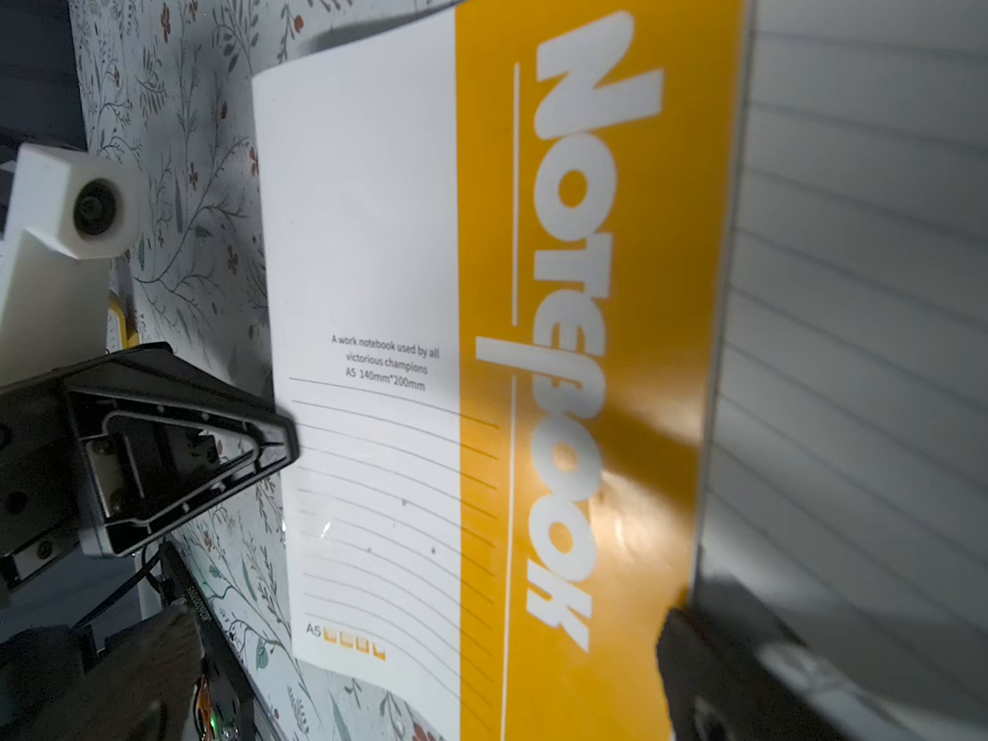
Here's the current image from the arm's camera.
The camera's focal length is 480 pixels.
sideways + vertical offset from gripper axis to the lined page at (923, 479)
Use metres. 0.069 m right and 0.043 m up.
